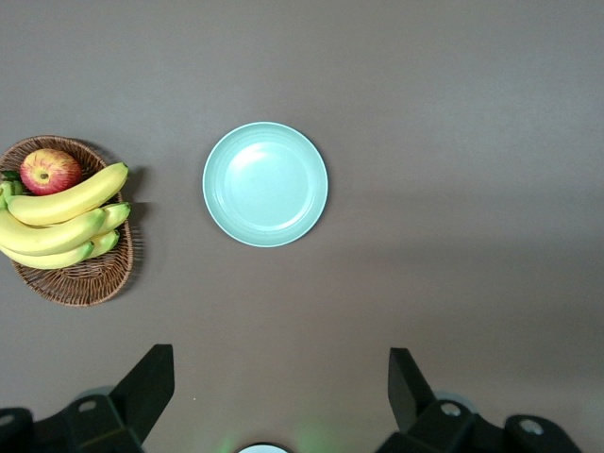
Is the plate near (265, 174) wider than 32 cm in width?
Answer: Nope.
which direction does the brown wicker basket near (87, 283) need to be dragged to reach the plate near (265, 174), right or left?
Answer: right
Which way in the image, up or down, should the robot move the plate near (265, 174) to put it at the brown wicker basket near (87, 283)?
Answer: down
